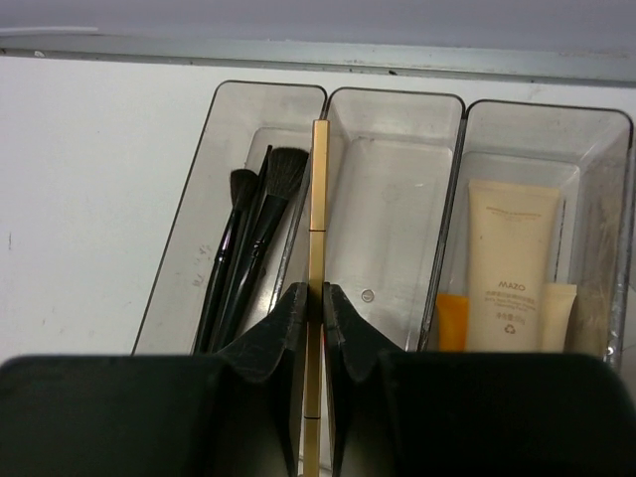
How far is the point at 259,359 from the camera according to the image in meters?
0.08

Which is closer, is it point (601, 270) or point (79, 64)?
point (601, 270)

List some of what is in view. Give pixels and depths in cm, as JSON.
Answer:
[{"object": "brushes", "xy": [249, 220], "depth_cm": 28.4}, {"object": "tan stick", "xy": [318, 199], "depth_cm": 13.8}]

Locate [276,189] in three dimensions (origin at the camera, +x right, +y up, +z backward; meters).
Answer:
(-0.027, 0.034, -0.279)

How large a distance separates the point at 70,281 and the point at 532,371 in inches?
14.49

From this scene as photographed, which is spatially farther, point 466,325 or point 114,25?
point 114,25

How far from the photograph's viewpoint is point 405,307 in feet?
0.82

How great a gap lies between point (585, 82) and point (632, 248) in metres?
0.14

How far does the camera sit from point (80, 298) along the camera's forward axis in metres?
0.32

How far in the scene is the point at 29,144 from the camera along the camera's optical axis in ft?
1.24

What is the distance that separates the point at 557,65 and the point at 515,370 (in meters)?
0.32

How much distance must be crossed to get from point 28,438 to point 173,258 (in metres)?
0.23

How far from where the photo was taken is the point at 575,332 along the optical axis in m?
0.21

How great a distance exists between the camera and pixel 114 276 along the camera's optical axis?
314 millimetres

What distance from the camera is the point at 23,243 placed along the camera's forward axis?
0.35 m

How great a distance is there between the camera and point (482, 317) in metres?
0.20

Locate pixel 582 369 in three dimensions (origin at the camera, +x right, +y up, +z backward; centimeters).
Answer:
(2.3, -1.1, -3.3)

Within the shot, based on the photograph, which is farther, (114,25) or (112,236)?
(114,25)
